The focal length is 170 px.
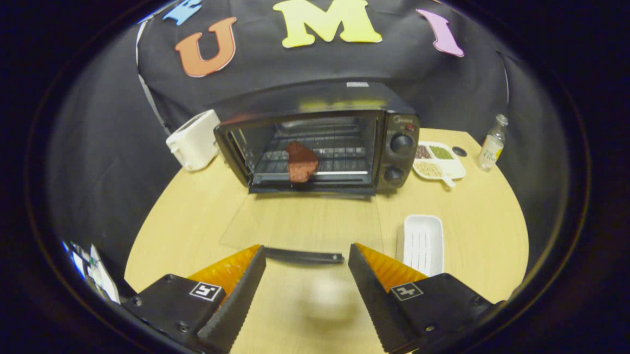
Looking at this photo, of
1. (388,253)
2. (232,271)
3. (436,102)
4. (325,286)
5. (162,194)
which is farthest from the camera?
(436,102)

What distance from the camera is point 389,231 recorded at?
27.6 centimetres

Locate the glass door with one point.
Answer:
(304, 220)

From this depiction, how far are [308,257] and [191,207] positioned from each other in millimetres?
358

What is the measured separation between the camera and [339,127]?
48.2cm

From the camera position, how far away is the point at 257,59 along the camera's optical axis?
18.45 inches

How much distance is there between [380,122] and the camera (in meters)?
0.23

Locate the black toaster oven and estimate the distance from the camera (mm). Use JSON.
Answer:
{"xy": [391, 128], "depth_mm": 226}

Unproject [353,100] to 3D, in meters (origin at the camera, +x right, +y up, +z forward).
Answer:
(0.065, 0.146, 0.259)

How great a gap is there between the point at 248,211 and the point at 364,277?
30.6 centimetres

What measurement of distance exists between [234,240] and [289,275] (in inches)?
5.38

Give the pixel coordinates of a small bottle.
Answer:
[491, 144]

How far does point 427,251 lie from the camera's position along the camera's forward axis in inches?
8.63

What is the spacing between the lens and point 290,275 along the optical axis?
0.23 meters

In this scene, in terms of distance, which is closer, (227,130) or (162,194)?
(227,130)

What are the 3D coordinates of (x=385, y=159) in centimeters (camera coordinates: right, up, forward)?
(11.6, 3.3, 27.0)

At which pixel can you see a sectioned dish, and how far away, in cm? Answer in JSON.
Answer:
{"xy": [440, 161], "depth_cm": 36.6}

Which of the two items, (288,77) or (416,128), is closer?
(416,128)

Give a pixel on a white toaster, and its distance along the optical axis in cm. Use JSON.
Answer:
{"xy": [194, 139], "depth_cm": 44.6}

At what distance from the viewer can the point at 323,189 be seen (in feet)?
1.11

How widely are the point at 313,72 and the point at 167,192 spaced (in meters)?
0.71

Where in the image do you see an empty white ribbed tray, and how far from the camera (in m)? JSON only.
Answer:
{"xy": [422, 243], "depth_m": 0.234}

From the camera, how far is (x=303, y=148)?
0.38 meters
